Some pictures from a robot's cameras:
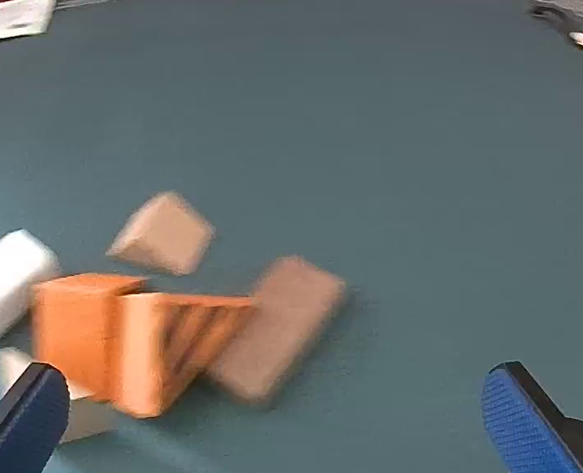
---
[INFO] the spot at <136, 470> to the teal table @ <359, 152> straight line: 198 mm
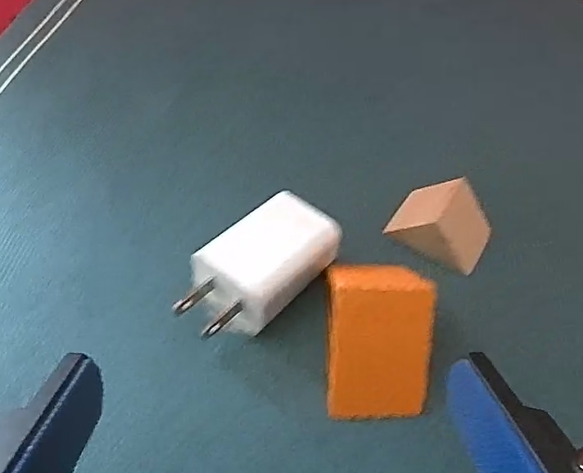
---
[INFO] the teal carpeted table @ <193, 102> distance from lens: 257 mm
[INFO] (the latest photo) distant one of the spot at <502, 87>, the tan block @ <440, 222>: the spot at <502, 87>
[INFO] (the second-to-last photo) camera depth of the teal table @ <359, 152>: 277 mm
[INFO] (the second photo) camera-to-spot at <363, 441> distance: 146 mm
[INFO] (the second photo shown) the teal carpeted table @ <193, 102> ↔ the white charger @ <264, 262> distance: 132 mm
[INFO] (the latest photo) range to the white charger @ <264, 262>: 160 mm
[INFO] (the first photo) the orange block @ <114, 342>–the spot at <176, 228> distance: 72 mm
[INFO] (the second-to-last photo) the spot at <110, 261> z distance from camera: 221 mm
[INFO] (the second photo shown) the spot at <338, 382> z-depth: 149 mm
